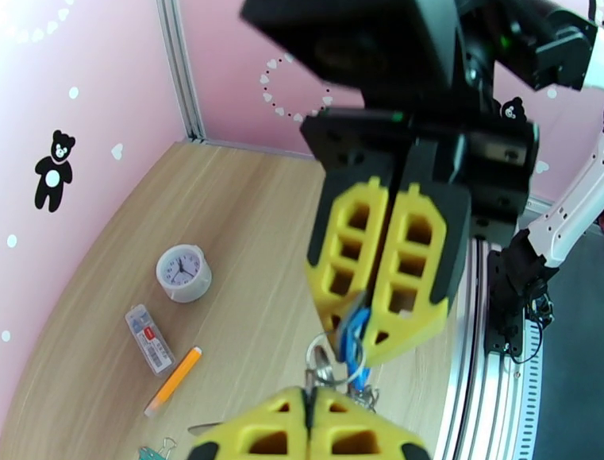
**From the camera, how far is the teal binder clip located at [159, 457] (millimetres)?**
337 mm.

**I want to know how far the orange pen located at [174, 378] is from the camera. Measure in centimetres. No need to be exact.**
41 cm.

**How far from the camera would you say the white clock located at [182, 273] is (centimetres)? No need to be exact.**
51 cm.

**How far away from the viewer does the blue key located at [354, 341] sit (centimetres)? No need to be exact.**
11 cm.

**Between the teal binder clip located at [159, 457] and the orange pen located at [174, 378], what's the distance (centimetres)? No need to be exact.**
13 cm.

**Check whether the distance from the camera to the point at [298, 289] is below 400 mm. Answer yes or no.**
No.

